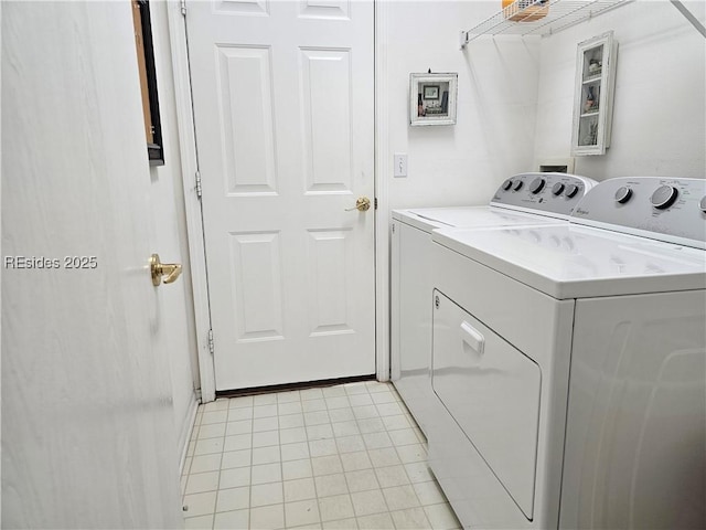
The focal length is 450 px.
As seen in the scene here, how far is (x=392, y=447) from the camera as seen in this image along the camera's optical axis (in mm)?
1885

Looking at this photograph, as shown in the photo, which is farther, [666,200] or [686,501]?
[666,200]

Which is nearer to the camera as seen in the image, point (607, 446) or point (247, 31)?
point (607, 446)

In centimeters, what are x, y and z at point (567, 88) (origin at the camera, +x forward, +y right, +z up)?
(207, 98, 81)

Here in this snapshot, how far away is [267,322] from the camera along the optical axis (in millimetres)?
2273

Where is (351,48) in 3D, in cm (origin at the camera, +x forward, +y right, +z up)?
(209, -1, 100)

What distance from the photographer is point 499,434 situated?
1.12 metres

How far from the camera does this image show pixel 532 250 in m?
1.12

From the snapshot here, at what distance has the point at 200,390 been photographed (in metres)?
2.28

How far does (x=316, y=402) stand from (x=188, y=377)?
0.63m

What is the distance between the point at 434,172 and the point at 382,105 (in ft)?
1.38

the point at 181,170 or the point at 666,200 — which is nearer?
the point at 666,200

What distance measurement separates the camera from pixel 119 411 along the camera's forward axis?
0.73 metres

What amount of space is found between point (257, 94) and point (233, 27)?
0.95ft

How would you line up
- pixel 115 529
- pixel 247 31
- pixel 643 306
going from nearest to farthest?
pixel 115 529 → pixel 643 306 → pixel 247 31

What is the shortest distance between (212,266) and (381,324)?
35.6 inches

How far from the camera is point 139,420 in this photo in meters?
0.85

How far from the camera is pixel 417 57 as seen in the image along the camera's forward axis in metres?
2.15

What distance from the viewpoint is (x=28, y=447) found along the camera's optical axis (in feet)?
1.52

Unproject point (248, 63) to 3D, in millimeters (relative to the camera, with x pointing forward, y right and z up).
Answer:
(2018, -465, 898)

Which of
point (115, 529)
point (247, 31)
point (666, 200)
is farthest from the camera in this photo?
point (247, 31)

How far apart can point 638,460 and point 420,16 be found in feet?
6.50

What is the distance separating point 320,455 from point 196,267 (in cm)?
102
